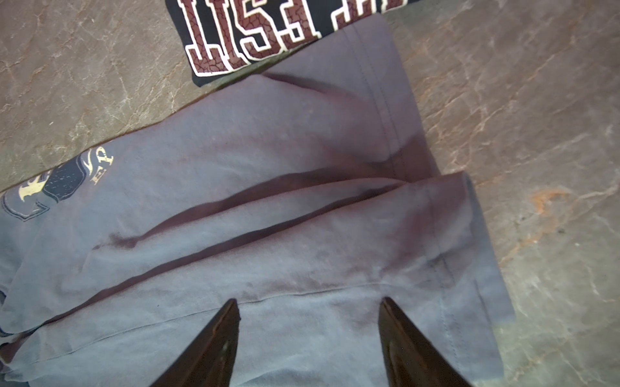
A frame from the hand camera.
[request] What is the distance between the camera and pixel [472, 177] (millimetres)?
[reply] Approx. 142 mm.
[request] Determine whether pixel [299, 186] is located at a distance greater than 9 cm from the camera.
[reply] Yes.
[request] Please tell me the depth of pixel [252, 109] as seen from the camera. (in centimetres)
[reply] Approx. 16.2 cm.
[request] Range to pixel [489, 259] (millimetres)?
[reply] Approx. 131 mm.
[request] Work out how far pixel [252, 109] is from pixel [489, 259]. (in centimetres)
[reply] Approx. 18.1 cm.
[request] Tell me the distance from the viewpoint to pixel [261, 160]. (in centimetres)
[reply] Approx. 16.6 cm.
